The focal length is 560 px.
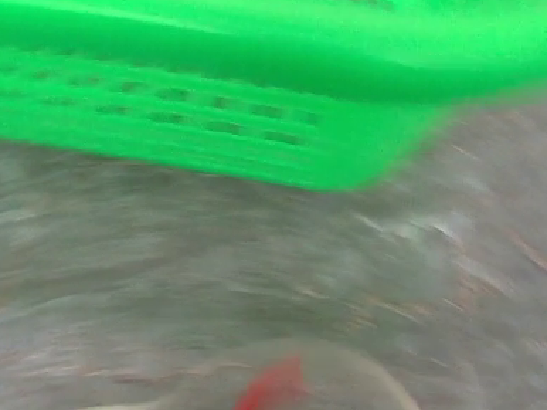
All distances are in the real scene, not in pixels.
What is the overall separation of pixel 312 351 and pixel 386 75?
3.73 inches

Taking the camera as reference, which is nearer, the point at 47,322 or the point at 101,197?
the point at 47,322

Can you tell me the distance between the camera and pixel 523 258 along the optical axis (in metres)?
0.17

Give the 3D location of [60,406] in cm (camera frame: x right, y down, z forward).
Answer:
(-5.9, 5.5, 14.4)

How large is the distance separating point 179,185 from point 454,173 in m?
0.09

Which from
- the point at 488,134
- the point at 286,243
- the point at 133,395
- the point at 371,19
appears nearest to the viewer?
the point at 371,19

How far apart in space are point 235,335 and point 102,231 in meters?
0.05

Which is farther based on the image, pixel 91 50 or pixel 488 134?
pixel 488 134

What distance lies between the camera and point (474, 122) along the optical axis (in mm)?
199

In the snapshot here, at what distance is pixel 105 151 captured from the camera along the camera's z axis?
0.17 m

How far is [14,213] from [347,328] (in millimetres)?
111

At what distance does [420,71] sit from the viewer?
0.272ft

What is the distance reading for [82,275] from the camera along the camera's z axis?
163 millimetres

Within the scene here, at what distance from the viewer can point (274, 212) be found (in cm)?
17.8

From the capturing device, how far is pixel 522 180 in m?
0.19

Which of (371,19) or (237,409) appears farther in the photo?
(237,409)

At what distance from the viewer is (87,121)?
0.14 meters

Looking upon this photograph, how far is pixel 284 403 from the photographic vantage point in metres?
0.15

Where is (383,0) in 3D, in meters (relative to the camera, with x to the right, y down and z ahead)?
(0.040, -0.076, 0.217)

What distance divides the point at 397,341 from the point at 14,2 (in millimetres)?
128

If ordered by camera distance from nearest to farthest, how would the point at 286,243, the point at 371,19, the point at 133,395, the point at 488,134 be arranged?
the point at 371,19
the point at 133,395
the point at 286,243
the point at 488,134

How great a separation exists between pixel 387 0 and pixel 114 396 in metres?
0.17

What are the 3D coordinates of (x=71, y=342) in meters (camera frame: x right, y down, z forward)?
(-0.058, 0.040, 0.153)
